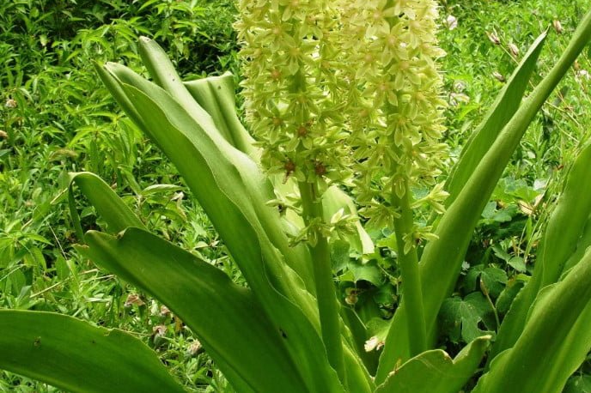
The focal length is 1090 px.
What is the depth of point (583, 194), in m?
1.12
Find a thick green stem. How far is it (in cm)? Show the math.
Location: (325, 281)
Edge pixels: (306, 182), (344, 383)
Apparent size = √((344 − 306)² + (383 − 182)²) = 205 px
Real size ≈ 19.4 cm
Depth = focal length × real size ÷ apparent size = 1090 × 19.4 ÷ 205 = 103.2 cm
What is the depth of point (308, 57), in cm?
93.2
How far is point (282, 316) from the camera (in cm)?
102.5
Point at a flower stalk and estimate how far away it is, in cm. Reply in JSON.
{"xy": [293, 68], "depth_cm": 92.0}
